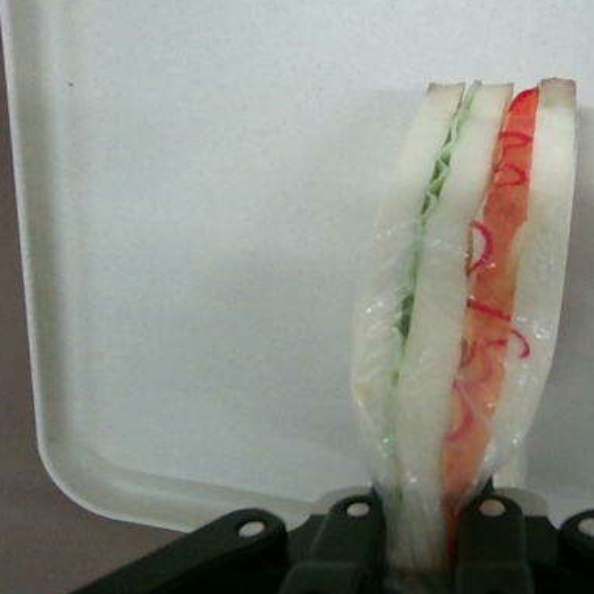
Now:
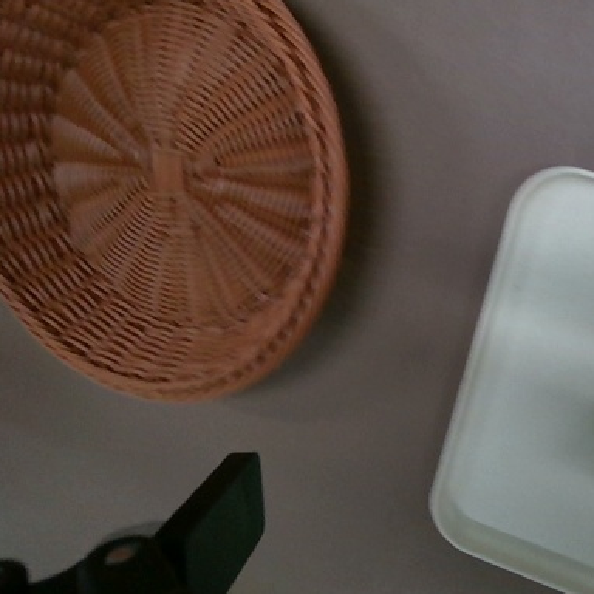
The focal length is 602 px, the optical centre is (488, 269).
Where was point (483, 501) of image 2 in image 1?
[127, 441]
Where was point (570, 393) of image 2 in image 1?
[198, 250]
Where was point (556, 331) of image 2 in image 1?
[150, 153]
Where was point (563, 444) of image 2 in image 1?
[212, 332]
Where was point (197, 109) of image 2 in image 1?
out of view
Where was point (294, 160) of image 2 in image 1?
out of view
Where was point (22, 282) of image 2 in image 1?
out of view
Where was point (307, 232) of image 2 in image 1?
out of view
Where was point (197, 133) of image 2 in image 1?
out of view
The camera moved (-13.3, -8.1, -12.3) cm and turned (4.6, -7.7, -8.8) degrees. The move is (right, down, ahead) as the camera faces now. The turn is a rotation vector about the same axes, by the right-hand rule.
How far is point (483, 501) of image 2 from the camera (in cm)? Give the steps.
Same point in image 1: (127, 441)
Lens distortion: small
With the camera's turn undone = (127, 441) rotated by (-4.6, 7.7, 8.8) degrees = (199, 431)
Shift in x = 199 - 483 = -284 px
Pixels from centre = 199 - 488 = -289 px
Depth = (focal length · move right - pixels from centre · move ahead) / shift = (602 · (-13.3) - (-289) · (-12.3)) / (-284) = (-8006.6 - 3554.7) / (-284) = -11561.3 / (-284) = 40.7 cm
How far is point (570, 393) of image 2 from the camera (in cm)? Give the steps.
Same point in image 1: (198, 250)
Lens distortion: small
With the camera's turn undone = (198, 250) rotated by (-4.6, 7.7, 8.8) degrees = (295, 262)
Shift in x = 295 - 570 = -275 px
Pixels from centre = 295 - 488 = -193 px
Depth = (focal length · move right - pixels from centre · move ahead) / shift = (602 · (-13.3) - (-193) · (-12.3)) / (-275) = (-8006.6 - 2373.9) / (-275) = -10380.5 / (-275) = 37.7 cm
